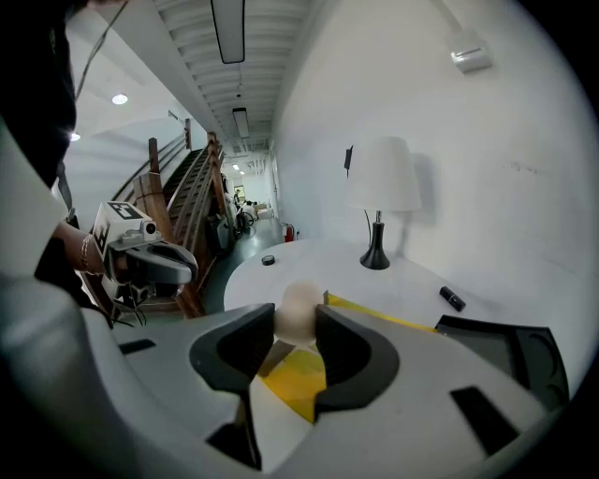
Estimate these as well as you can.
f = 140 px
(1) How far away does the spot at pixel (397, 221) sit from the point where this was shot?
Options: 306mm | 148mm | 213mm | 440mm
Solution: 440mm
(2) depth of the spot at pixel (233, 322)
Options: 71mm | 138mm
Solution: 71mm
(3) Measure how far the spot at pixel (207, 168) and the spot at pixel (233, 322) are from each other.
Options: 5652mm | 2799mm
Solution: 2799mm
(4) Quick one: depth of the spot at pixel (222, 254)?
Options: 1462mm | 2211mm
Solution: 2211mm
